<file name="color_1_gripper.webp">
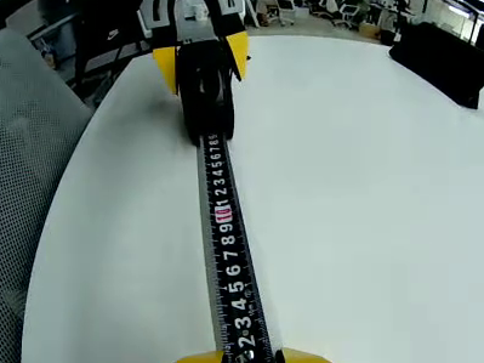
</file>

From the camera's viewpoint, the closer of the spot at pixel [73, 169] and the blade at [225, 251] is the blade at [225, 251].
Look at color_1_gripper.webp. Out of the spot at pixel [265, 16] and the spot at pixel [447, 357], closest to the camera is the spot at pixel [447, 357].
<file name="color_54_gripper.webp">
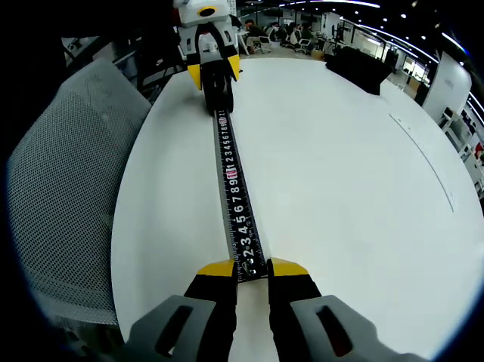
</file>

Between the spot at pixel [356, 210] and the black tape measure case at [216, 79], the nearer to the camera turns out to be the spot at pixel [356, 210].
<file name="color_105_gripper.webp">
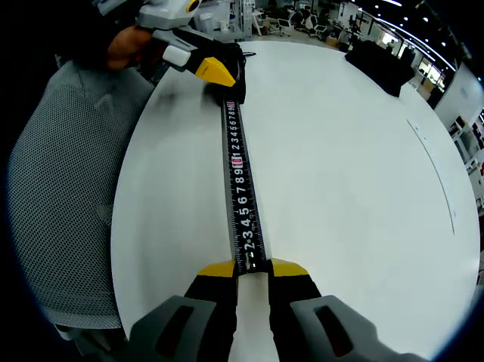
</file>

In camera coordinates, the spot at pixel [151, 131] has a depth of 19.9 centimetres.
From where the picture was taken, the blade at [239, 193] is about 13.8 centimetres away.
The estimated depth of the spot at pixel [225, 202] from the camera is 15.0 centimetres.
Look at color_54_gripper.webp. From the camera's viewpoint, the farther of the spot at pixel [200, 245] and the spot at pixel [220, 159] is the spot at pixel [220, 159].
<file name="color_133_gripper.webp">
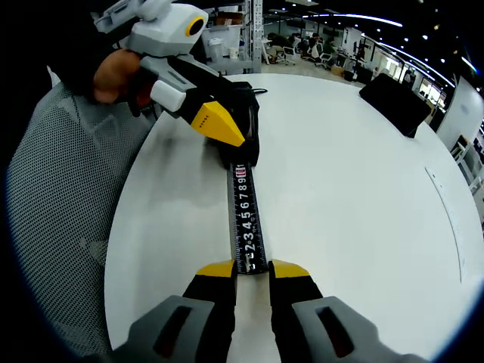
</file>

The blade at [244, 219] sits 13.4 centimetres from the camera.
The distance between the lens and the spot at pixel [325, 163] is 19.1 centimetres.
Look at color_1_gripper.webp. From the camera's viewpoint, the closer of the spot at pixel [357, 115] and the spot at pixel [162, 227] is the spot at pixel [162, 227].
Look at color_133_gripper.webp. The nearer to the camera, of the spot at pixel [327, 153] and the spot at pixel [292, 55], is the spot at pixel [327, 153].
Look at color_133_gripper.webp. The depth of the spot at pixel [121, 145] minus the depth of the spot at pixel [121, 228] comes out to 5.9 centimetres.
